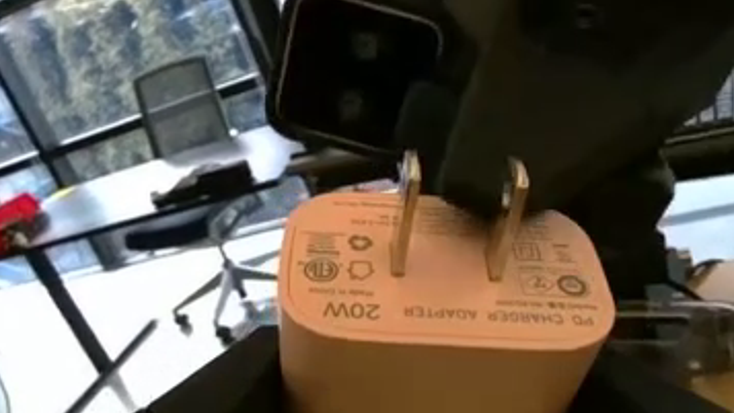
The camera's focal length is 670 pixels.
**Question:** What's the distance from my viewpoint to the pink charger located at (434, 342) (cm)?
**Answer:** 7.7 centimetres.

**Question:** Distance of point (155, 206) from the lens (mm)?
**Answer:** Estimated at 2118 millimetres.

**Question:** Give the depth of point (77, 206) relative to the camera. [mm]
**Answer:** 2521 millimetres from the camera.

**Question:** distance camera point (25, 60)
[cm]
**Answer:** That's 372.5 centimetres.

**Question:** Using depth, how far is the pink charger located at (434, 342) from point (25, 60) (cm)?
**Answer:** About 420.9 centimetres, straight-line.

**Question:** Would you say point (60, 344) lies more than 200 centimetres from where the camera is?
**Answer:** Yes.

